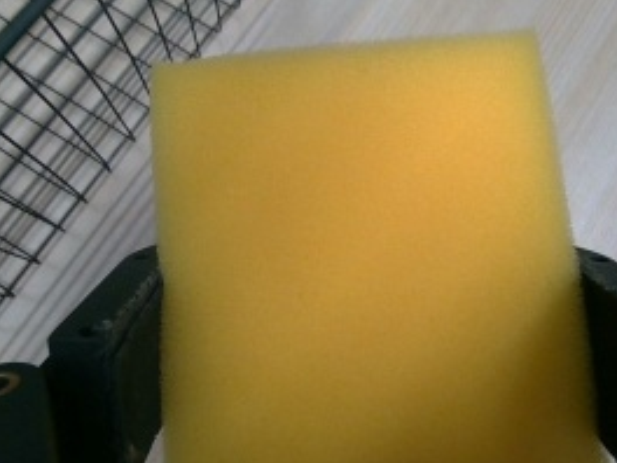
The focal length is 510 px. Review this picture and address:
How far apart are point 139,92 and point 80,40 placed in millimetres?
30

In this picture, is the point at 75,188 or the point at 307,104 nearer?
the point at 307,104

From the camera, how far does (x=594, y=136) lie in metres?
0.19

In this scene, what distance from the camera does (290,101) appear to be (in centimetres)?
8.6

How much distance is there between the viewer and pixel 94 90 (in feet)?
0.61

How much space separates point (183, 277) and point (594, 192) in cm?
16.8

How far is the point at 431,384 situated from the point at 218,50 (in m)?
0.16

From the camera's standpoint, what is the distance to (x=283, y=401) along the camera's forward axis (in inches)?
3.10

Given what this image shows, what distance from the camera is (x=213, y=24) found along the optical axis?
19.4 centimetres

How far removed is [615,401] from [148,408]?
0.07 meters

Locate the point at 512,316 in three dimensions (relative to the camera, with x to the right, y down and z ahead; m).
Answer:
(0.033, 0.014, 0.080)

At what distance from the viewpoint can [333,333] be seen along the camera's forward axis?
80 millimetres

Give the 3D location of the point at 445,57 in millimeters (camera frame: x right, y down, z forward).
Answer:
(23, -30, 87)

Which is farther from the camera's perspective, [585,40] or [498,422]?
[585,40]

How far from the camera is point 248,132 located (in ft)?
0.28

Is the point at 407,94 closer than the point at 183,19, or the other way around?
the point at 407,94

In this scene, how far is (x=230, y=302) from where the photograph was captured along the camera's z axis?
0.08 m
